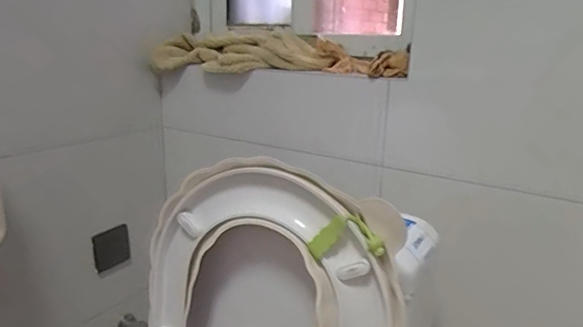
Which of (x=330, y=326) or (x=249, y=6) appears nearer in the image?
(x=330, y=326)

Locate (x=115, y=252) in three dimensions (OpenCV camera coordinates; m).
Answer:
(-0.429, 0.217, 1.115)

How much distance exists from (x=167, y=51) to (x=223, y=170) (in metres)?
0.627

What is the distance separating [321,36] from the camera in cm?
95.6

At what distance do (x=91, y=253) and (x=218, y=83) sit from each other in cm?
51.0

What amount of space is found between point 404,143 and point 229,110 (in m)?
0.423

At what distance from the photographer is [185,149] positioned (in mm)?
1139

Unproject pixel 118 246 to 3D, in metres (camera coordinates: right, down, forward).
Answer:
(-0.423, 0.203, 1.117)

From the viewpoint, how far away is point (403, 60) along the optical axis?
77.8 centimetres

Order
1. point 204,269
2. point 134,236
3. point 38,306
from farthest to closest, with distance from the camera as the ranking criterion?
point 134,236, point 38,306, point 204,269

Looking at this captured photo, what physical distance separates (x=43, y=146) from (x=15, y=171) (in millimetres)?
70

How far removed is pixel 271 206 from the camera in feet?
2.103

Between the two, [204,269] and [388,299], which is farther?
[204,269]

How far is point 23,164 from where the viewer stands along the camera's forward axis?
926 millimetres

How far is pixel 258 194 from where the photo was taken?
62.9 cm

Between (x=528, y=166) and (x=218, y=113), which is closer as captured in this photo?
(x=528, y=166)

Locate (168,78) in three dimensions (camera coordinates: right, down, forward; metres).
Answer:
(-0.295, -0.204, 1.096)

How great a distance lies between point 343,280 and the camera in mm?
530

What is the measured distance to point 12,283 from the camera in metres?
1.012

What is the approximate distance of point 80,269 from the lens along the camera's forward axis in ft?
3.548

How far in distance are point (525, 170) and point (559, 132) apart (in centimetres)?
8.5

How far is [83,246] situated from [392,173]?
2.414 ft

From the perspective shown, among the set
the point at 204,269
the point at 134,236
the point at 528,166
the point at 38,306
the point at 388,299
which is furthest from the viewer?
the point at 134,236
